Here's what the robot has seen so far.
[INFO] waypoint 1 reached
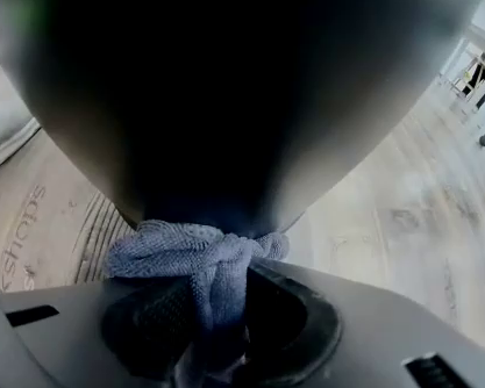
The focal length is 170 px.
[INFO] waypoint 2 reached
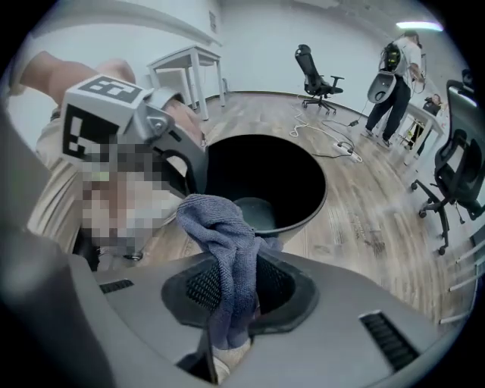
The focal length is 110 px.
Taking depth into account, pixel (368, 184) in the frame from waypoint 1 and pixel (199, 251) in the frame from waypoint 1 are 8.6 in apart.
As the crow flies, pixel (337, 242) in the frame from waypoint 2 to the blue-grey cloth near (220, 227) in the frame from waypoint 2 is 17.6 in.
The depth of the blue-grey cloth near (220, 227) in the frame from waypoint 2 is 3.0 in.
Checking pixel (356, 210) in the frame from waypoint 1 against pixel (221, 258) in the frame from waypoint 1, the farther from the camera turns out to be pixel (356, 210) in the frame from waypoint 1.
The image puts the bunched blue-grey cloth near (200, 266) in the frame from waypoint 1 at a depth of 2.8 in.
